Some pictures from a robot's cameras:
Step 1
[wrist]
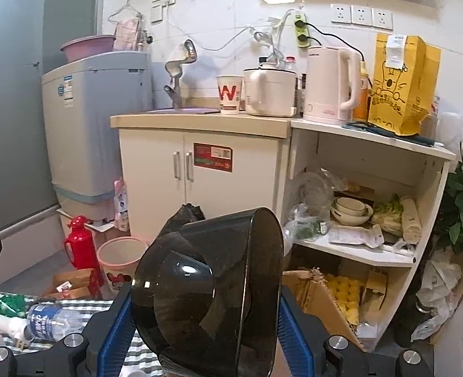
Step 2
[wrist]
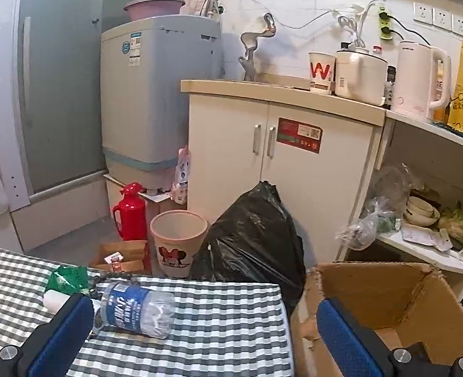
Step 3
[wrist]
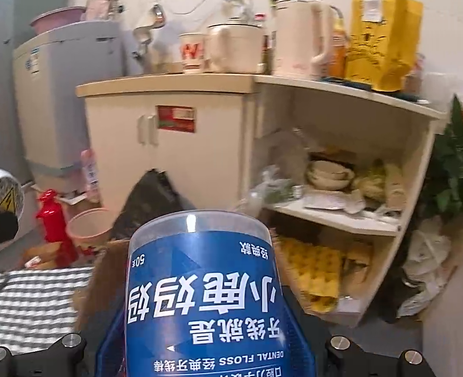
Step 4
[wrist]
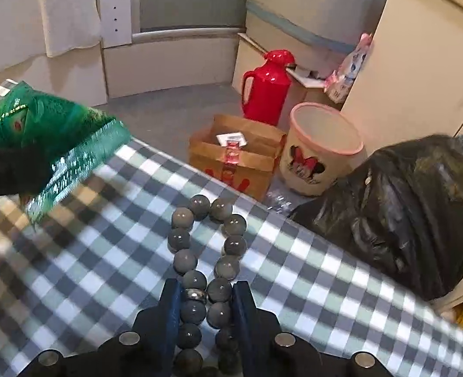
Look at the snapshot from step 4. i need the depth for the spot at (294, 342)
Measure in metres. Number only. 0.07
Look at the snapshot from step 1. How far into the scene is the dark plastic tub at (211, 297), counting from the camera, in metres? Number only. 0.09
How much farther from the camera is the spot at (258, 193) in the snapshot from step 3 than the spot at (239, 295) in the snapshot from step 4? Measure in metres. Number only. 0.63
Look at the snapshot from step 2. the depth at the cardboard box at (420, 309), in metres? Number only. 0.32
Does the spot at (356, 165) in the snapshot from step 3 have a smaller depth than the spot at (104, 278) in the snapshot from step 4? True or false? False.
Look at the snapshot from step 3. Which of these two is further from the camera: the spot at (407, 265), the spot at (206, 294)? spot at (407, 265)
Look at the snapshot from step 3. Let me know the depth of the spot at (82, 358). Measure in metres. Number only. 0.06
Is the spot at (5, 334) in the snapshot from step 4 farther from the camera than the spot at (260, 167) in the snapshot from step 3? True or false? False.
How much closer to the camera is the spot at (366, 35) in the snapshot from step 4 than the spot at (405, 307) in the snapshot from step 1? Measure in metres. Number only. 0.28
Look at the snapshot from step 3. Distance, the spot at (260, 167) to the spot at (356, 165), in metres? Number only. 0.38
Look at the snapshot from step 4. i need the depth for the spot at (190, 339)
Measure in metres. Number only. 0.10
